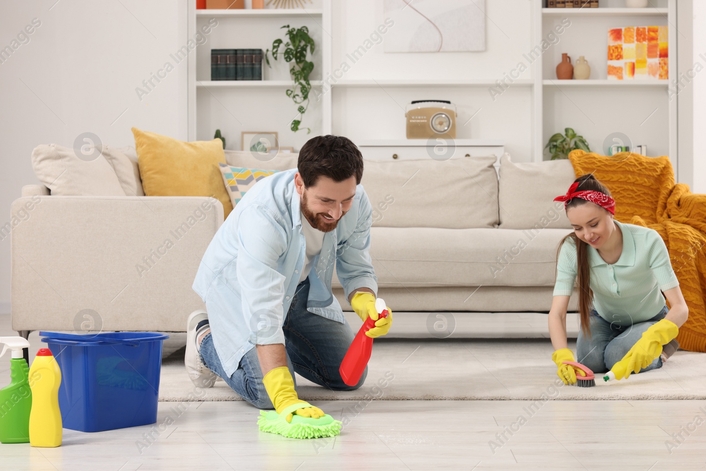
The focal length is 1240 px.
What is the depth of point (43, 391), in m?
2.459
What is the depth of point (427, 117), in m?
8.039
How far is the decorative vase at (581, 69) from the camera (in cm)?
825.8
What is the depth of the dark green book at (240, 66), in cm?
828.9
